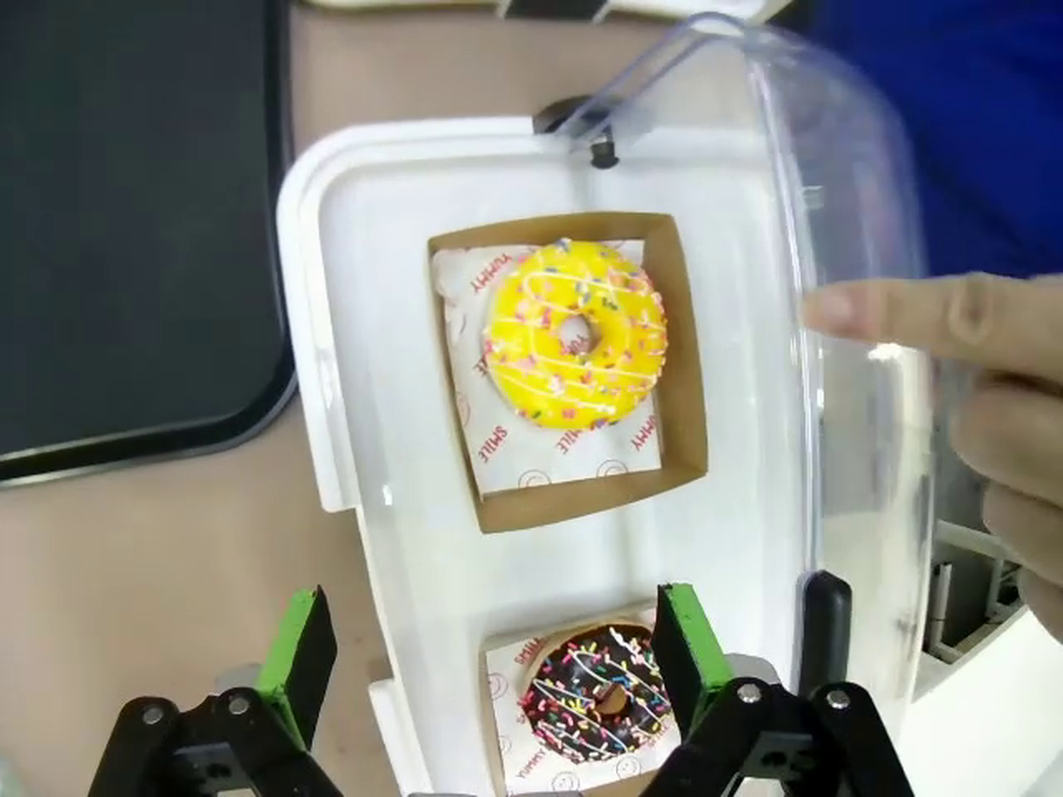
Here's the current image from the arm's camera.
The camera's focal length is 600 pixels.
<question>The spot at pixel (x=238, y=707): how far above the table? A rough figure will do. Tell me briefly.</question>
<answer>The spot at pixel (x=238, y=707) is 22 cm above the table.</answer>
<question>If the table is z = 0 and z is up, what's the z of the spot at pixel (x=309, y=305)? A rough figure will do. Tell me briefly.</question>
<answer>The spot at pixel (x=309, y=305) is 2 cm above the table.</answer>
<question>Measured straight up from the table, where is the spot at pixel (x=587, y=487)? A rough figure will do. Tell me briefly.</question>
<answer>Measured up from the table, the spot at pixel (x=587, y=487) is at 2 cm.</answer>
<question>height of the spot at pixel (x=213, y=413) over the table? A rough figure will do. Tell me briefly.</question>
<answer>Measured up from the table, the spot at pixel (x=213, y=413) is at 0 cm.</answer>
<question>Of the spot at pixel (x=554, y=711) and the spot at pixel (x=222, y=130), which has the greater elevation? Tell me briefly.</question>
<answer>The one that's higher is the spot at pixel (x=554, y=711).</answer>
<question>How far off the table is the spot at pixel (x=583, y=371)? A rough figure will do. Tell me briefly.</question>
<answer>Relative to the table, the height of the spot at pixel (x=583, y=371) is 4 cm.</answer>
